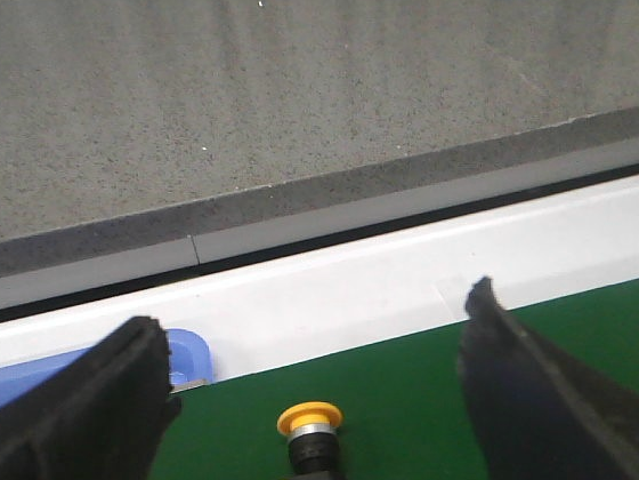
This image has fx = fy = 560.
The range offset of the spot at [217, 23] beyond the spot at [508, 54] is fourteen centimetres.
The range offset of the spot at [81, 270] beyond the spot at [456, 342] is thirteen centimetres.
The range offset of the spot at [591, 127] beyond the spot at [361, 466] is twenty-one centimetres.
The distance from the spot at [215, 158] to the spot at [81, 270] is sixteen centimetres.
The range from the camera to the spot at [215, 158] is fifty-four centimetres.
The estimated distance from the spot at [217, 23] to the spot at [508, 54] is forty centimetres.
